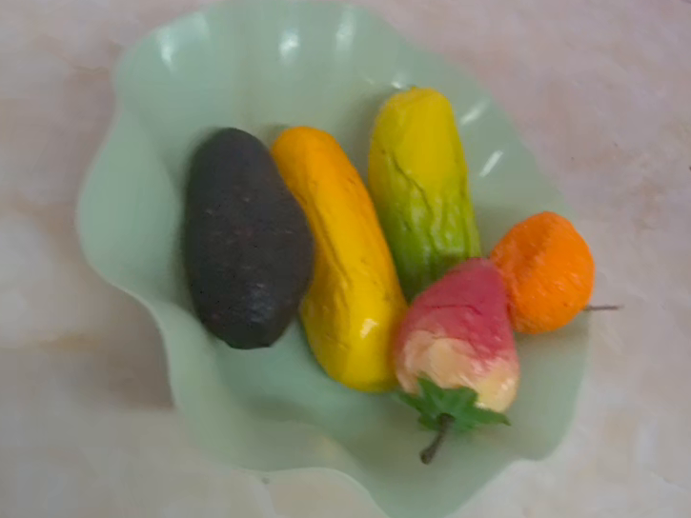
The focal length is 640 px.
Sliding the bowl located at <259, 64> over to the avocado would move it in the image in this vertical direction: down.
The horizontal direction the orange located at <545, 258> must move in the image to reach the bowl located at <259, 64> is left.
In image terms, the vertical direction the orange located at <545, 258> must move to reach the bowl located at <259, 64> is up.
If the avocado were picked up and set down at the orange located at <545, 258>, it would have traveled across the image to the right.
